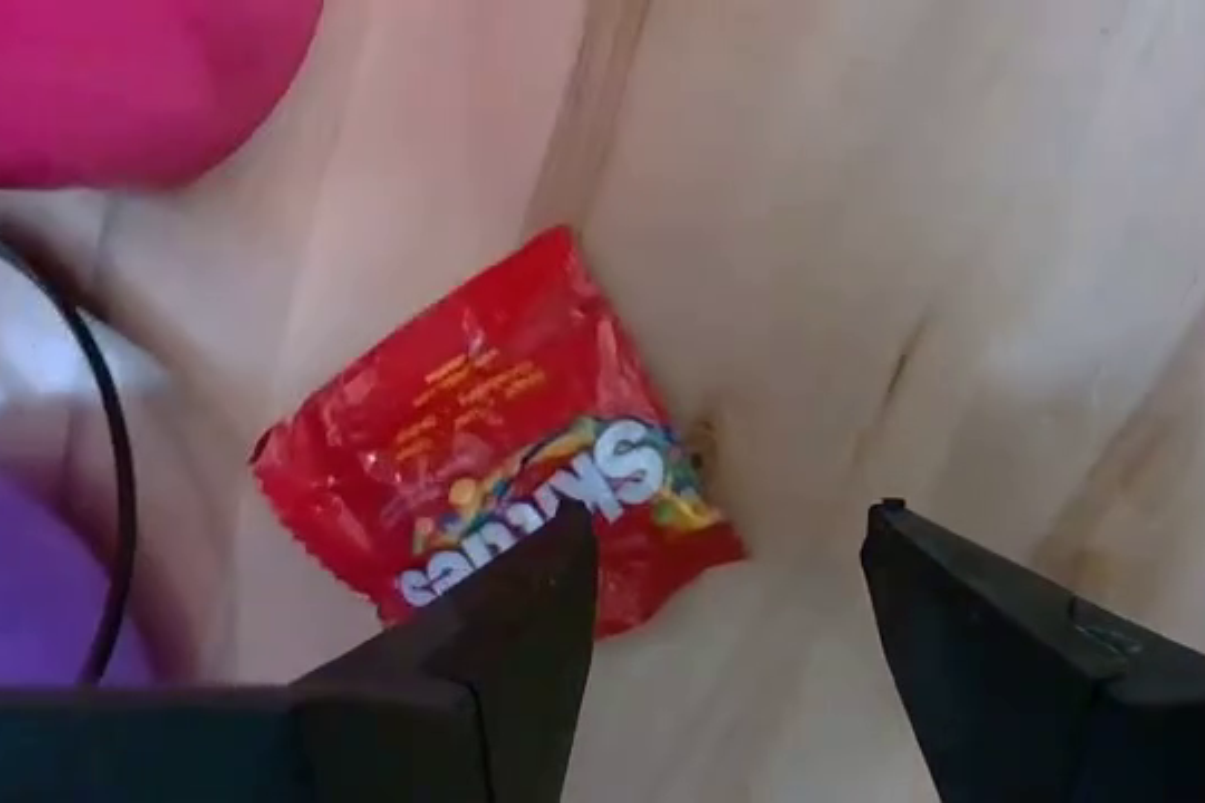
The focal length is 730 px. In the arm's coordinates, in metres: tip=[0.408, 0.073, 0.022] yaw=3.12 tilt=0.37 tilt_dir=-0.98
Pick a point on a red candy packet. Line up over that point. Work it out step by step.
Red candy packet: at (492, 420)
Going straight down, the gripper lands at: (753, 506)
Gap right in the picture ~ -0.048 m
Gap up in the picture ~ 0.015 m
Picture right, in the arm's axes = (cos(yaw), sin(yaw)) = (cos(3.12), sin(3.12)) = (-1.000, 0.022)
Picture up, in the arm's axes = (-sin(yaw), cos(yaw)) = (-0.022, -1.000)
Move = gap right * picture right + gap up * picture up = -0.048 * (-1.000, 0.022) + 0.015 * (-0.022, -1.000) = (0.048, -0.016) m
Target = tip + move = (0.408, 0.073) + (0.048, -0.016) = (0.456, 0.057) m
Distance to move = sqrt(0.048**2 + (-0.016)**2) = 0.051 m
Lined up before moving (within 0.02 m)? 0.051 >= 0.02, so no
